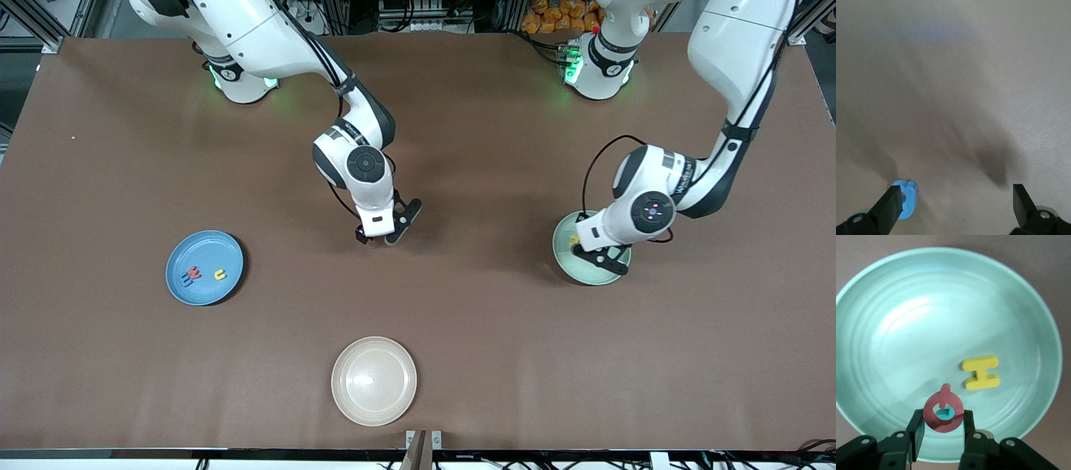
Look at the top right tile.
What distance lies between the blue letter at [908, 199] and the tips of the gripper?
The fingertips are 4.2 centimeters from the blue letter at [908, 199].
